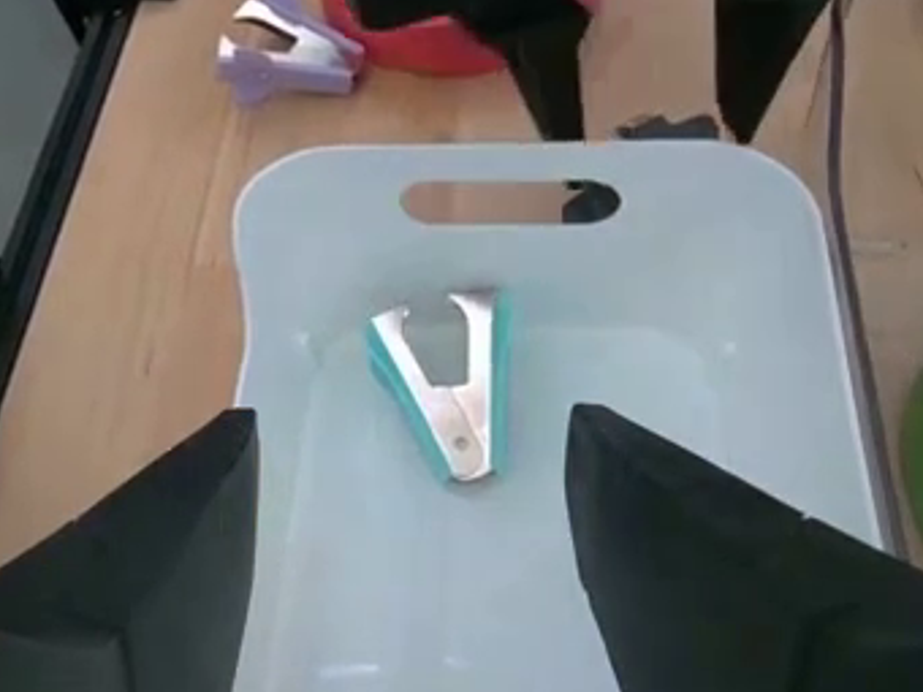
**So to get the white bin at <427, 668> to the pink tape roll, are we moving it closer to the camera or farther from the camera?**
farther

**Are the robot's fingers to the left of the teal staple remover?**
yes

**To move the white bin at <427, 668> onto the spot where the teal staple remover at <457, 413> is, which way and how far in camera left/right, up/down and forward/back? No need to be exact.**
right by 1 cm; up by 6 cm; forward by 2 cm

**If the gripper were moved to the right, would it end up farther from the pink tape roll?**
no

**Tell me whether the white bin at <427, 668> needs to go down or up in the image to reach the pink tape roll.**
up

